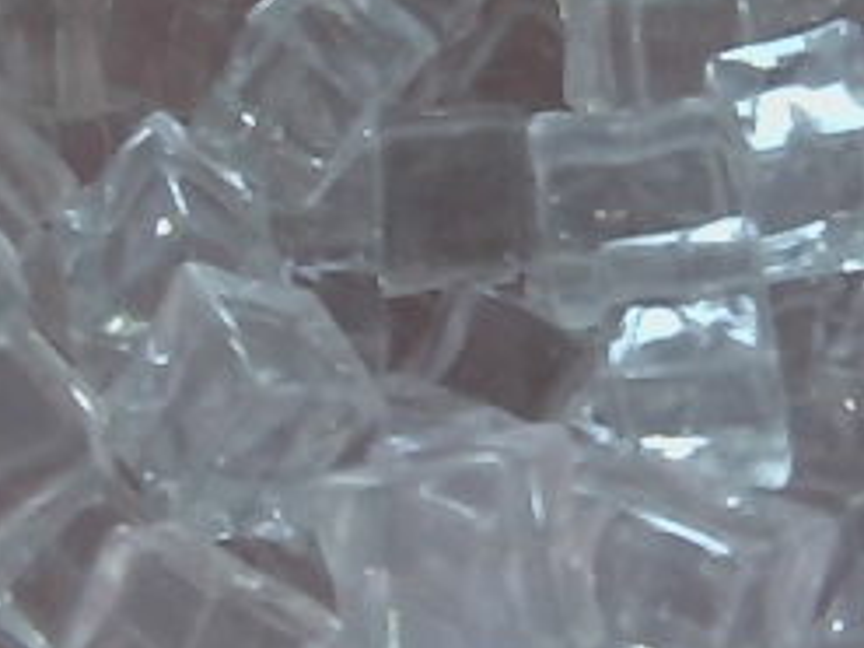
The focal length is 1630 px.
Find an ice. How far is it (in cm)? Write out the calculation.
Position in the image: (827, 173)
Opposite edges: (785, 35), (855, 267)
Size in pixels = sqrt((855 - 785)^2 + (267 - 35)^2) = 242 px
Actual size ≈ 3.1 cm
Distance = focal length * actual size / size in pixels = 1630 * 3.1 / 242 = 20.9 cm
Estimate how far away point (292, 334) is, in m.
0.185
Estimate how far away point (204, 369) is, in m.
0.180
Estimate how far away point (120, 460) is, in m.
0.177
